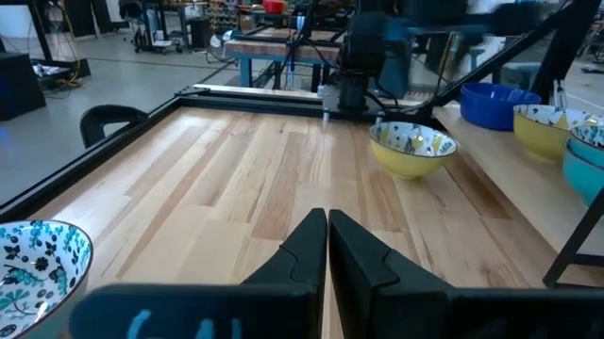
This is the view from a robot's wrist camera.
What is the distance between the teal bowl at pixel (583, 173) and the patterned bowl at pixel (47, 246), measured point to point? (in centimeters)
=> Looks like 46.4cm.
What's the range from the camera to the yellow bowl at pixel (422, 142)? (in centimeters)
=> 45.5cm.
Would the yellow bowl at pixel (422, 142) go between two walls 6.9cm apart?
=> No.
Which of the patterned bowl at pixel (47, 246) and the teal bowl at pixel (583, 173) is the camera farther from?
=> The teal bowl is deeper.
